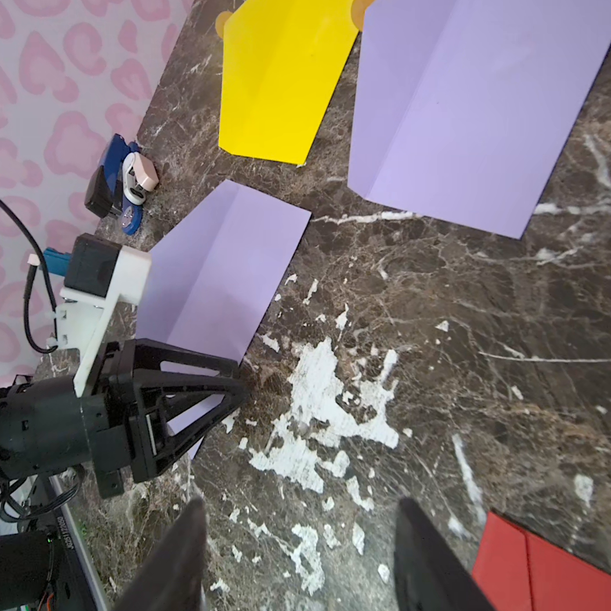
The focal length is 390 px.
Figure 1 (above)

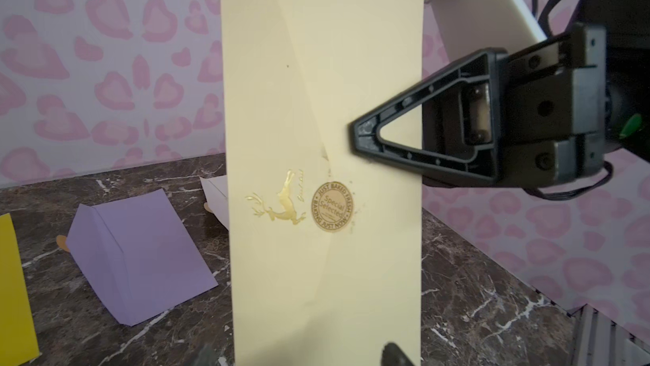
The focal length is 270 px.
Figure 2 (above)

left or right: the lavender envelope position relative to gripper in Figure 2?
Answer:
Left
